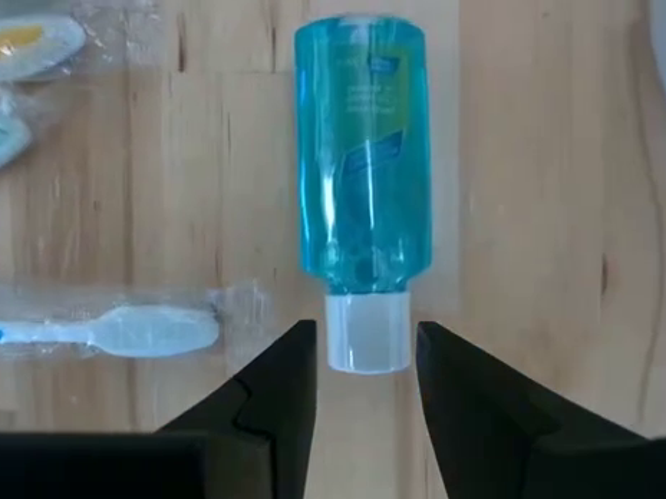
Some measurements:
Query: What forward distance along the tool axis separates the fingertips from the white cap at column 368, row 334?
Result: 8 mm.
